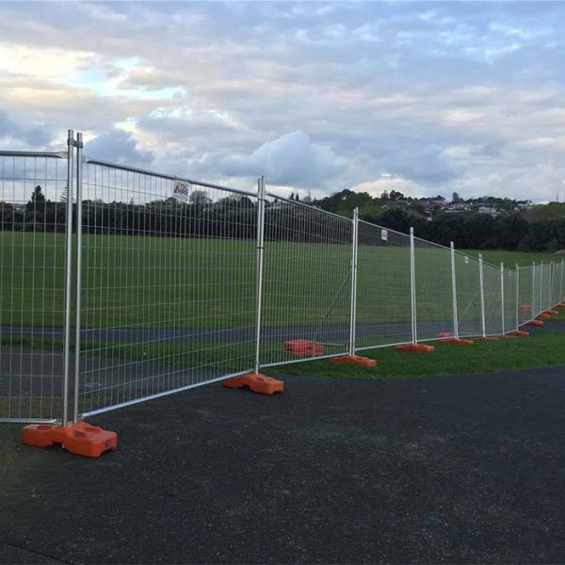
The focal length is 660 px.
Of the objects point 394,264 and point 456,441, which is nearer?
point 456,441

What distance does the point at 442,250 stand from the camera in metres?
13.9

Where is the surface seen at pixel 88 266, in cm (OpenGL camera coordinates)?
(-157, 13, -536)

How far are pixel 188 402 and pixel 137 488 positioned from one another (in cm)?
250

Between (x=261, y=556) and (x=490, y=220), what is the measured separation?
70.0 metres

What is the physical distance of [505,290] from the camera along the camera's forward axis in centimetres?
1822

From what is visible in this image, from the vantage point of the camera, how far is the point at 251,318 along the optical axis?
25.4ft

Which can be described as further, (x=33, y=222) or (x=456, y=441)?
(x=456, y=441)

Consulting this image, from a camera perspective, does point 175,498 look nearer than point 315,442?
Yes

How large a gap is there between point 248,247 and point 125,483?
3.49 m

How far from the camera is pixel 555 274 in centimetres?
2869

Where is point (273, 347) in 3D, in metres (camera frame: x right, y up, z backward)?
(-0.11, -0.84, -8.51)

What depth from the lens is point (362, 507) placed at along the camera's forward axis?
447 cm

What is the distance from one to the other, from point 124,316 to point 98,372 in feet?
1.85

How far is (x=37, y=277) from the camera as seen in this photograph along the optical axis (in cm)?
520

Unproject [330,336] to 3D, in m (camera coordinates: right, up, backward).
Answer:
(0.72, -0.80, -9.83)

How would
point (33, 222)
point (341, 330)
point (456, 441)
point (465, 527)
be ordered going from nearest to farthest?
point (465, 527)
point (33, 222)
point (456, 441)
point (341, 330)

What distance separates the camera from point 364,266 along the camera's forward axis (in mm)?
10570

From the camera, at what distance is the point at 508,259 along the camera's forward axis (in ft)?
176

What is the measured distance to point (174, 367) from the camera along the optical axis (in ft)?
21.7

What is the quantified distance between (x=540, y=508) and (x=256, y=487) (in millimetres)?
1981

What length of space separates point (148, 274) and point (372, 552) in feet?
10.5

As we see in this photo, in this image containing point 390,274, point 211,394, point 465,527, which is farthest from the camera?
point 390,274
